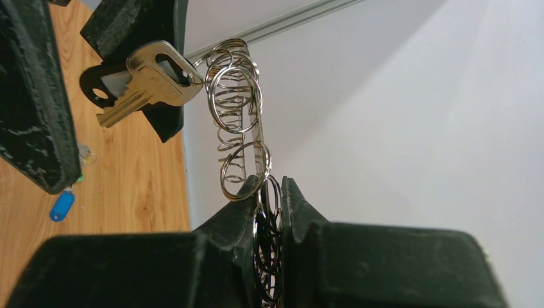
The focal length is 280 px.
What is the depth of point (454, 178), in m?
0.582
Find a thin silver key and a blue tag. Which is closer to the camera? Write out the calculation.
Thin silver key: pixel (152, 86), depth ≈ 14.7 cm
Blue tag: pixel (63, 205), depth ≈ 41.8 cm
Comparison: 14.7 < 41.8
Closer: thin silver key
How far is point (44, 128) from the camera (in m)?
0.079
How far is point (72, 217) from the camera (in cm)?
43.1
